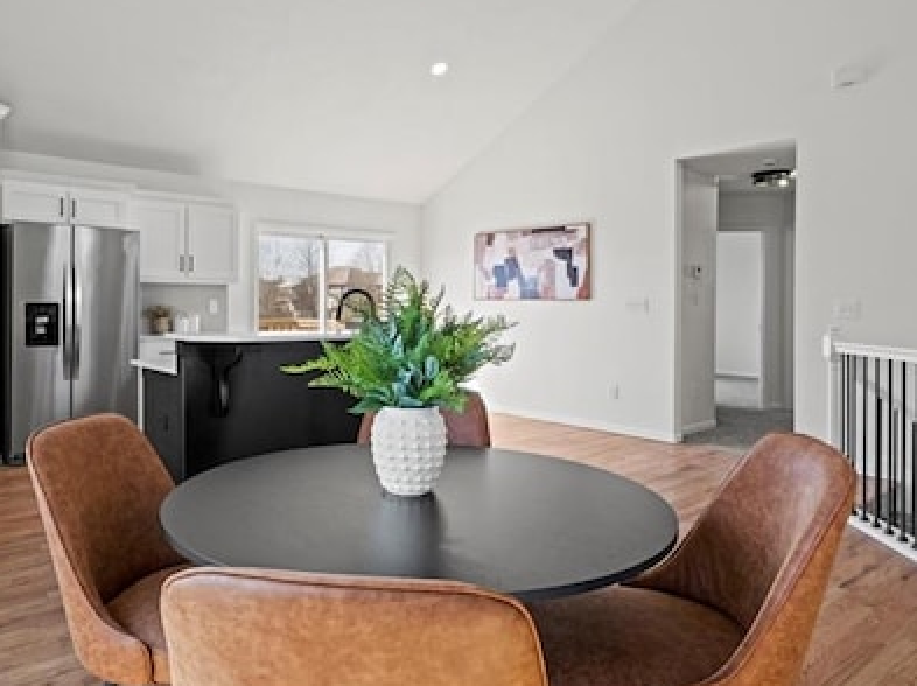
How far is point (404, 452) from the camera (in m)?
1.559
